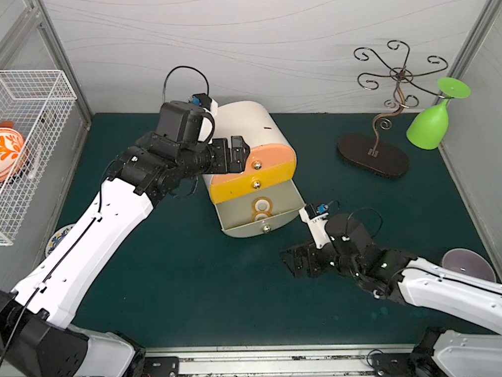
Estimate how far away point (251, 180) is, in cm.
90.0
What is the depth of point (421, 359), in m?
0.682
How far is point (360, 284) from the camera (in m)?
0.638
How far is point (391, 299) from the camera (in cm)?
62.4
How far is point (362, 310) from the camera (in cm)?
83.8
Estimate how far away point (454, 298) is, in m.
0.521
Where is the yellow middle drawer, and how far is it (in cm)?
(224, 190), 89.6 cm
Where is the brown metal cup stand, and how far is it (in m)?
(375, 155), 1.114 m
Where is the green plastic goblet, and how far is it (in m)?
(427, 131), 0.888 m
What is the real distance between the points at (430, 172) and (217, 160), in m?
0.745
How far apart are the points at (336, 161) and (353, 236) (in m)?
0.529
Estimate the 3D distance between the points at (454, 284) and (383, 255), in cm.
13.5
